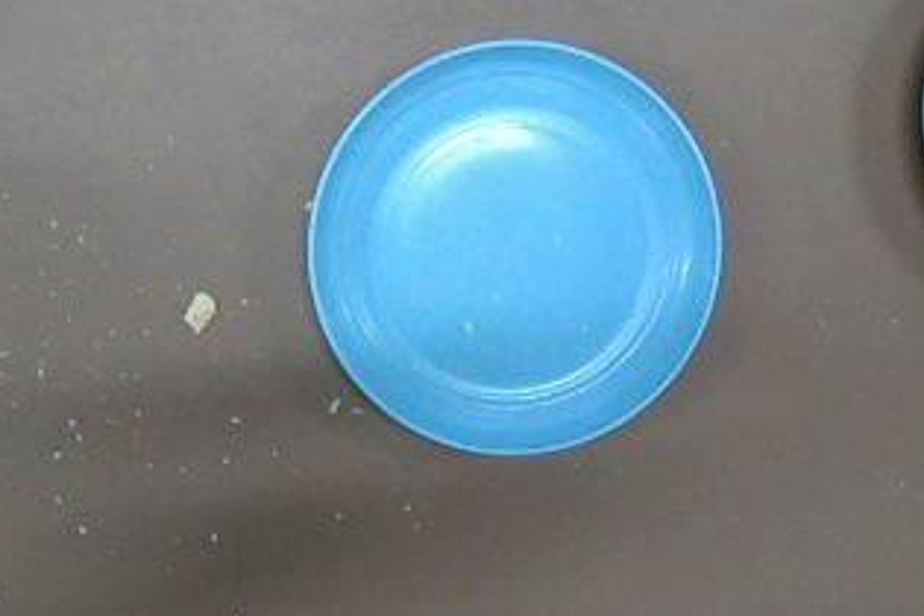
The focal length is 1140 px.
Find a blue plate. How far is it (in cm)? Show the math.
Location: (514, 227)
Opposite edges: (309, 247), (720, 247)
Apparent span = 720 − 309 = 411 px
Actual span ≈ 19.7 cm
Depth = focal length × actual span / apparent span = 1140 × 19.7 / 411 = 54.6 cm
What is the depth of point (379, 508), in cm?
57.0
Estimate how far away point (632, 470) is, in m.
0.576
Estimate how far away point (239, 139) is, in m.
0.551
